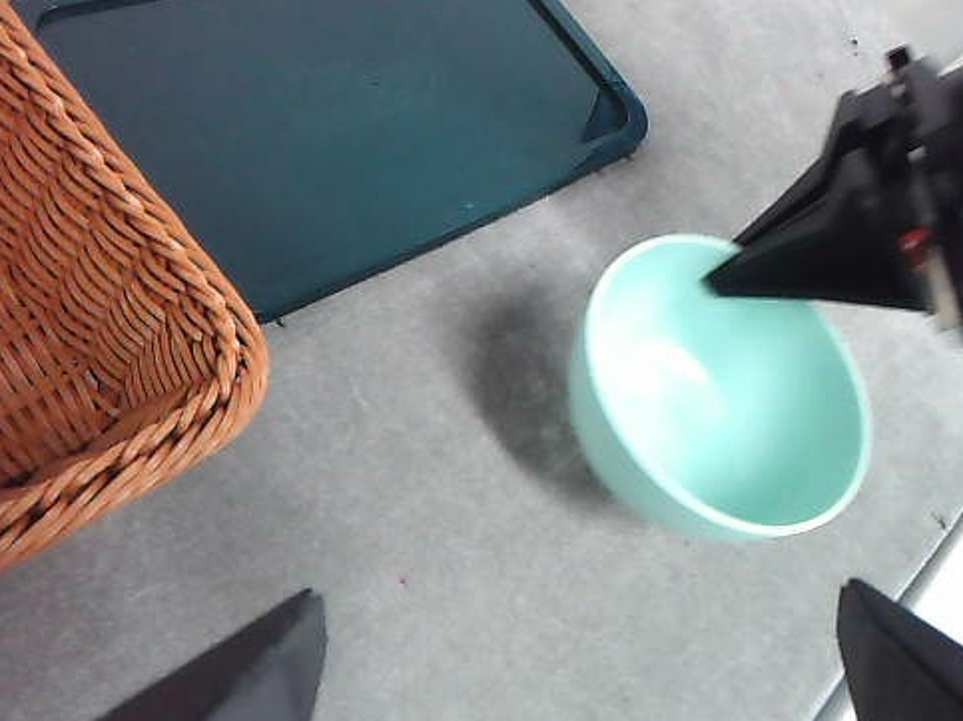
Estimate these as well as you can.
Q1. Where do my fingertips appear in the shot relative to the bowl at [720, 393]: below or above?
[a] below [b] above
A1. a

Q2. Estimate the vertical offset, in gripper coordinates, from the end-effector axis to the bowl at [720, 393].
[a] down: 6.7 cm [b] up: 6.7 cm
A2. a

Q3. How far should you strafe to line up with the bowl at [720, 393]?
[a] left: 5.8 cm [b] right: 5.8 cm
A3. b

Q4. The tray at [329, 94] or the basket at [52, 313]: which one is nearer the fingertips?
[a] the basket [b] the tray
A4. a

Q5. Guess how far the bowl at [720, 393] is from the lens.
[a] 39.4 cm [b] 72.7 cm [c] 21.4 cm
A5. a

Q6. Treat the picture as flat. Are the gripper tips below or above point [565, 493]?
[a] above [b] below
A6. b

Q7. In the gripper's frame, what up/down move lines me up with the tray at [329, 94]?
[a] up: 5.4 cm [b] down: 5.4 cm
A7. a

